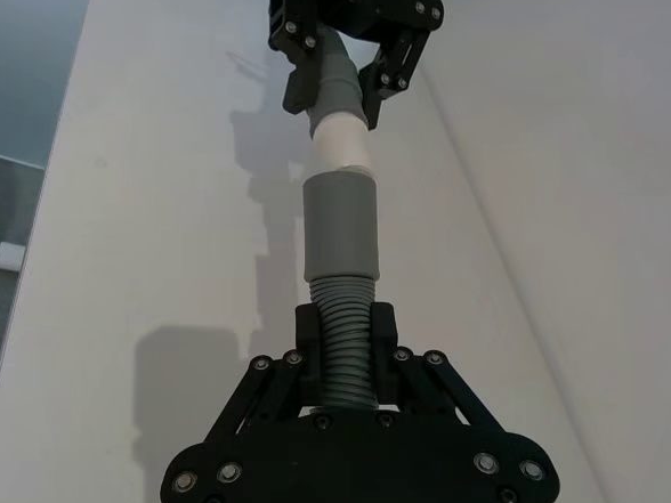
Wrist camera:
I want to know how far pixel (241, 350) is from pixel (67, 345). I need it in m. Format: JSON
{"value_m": 0.087}
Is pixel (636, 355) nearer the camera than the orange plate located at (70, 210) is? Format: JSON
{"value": null}
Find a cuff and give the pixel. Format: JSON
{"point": [339, 226]}
